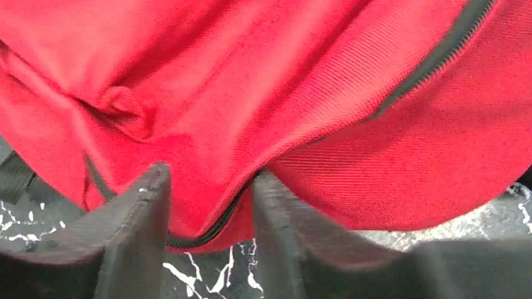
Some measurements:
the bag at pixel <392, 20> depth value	5.6 in
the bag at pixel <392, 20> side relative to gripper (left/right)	Right
